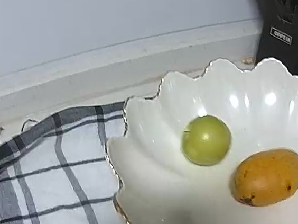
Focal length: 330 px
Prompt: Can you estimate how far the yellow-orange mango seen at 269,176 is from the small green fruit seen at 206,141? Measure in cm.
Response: 6.6

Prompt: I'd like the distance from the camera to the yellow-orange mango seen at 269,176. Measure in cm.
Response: 25.9

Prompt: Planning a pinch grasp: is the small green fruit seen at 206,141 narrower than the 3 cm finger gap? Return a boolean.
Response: False

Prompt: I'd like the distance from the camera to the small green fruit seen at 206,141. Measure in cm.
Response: 29.2

